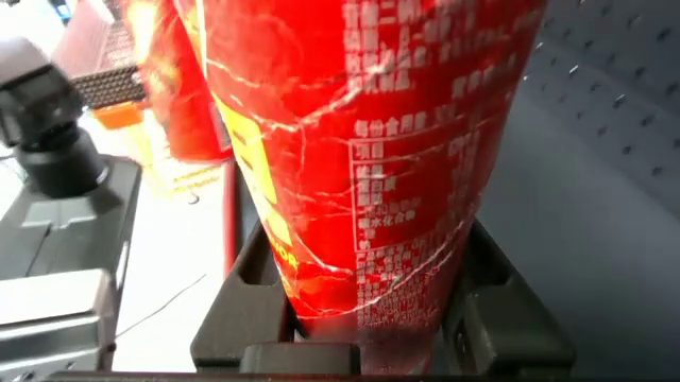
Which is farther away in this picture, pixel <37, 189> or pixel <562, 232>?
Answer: pixel <37, 189>
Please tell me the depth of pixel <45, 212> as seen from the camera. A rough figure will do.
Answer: roughly 18 inches
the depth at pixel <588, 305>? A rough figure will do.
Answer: roughly 9 inches
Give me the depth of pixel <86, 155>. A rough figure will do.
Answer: roughly 18 inches
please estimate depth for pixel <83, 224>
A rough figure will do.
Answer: roughly 18 inches
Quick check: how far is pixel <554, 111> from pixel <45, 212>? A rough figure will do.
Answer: roughly 24 inches
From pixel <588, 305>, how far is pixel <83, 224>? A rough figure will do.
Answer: roughly 21 inches
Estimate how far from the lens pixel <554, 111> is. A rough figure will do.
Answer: roughly 13 inches
